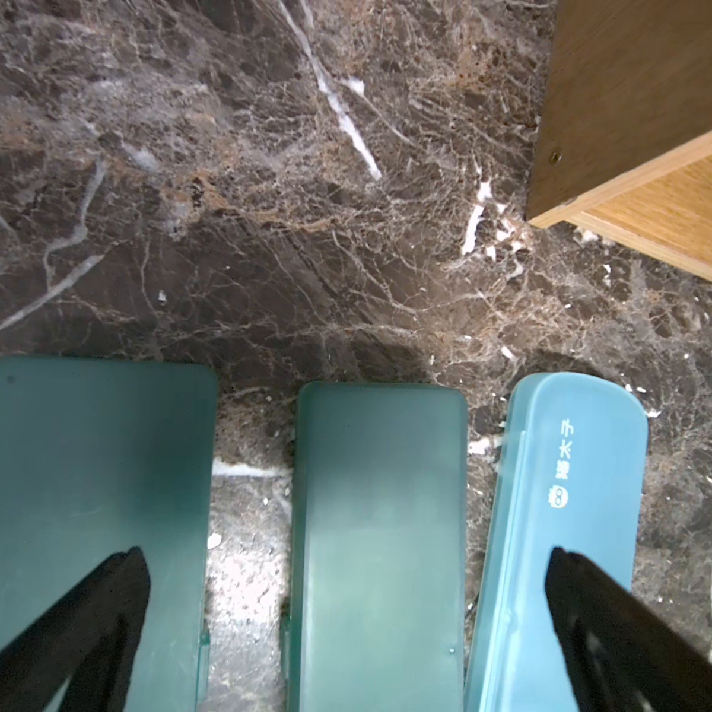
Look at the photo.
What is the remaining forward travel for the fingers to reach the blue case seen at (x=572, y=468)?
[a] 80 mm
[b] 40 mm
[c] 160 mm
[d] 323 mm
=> [a]
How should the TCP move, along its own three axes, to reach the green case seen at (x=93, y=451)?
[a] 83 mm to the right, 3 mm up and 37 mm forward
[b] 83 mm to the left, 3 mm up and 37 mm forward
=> [b]
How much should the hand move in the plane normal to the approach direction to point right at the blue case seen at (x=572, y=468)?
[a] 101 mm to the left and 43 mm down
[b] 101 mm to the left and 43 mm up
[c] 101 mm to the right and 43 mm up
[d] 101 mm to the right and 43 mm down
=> [d]
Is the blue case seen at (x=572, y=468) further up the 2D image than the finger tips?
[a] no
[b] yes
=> [b]
